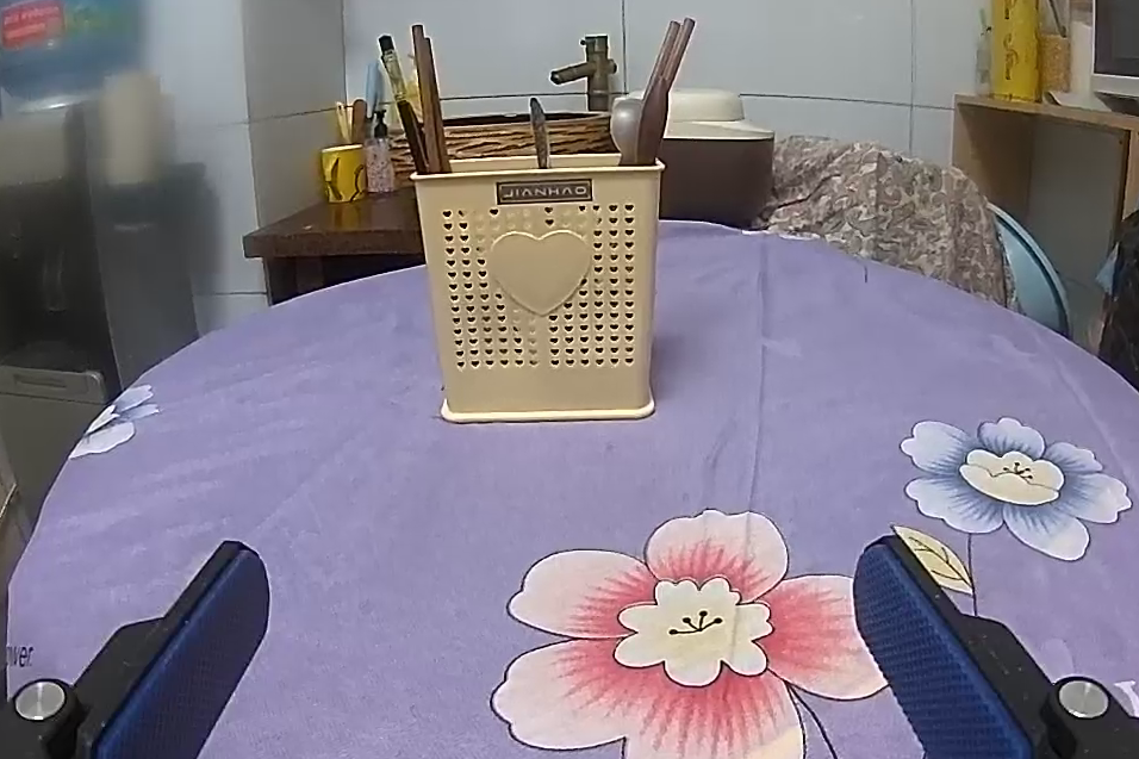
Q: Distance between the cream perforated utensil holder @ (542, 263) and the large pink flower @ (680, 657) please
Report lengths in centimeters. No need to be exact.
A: 23 centimeters
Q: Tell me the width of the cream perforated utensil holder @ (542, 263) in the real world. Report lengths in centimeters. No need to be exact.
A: 13 centimeters
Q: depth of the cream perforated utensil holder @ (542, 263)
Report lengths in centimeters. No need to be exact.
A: 42 centimeters
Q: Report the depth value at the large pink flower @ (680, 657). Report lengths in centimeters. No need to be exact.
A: 26 centimeters
